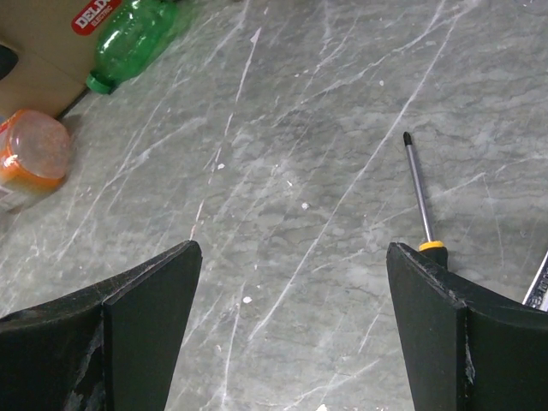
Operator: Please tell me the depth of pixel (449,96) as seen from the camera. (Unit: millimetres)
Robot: 291
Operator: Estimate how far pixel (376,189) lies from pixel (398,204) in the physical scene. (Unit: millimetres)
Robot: 23
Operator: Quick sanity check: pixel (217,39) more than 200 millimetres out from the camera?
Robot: Yes.
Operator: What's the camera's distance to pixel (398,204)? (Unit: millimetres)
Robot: 284
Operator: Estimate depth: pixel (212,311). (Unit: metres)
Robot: 0.337
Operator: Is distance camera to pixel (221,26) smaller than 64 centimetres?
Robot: Yes.
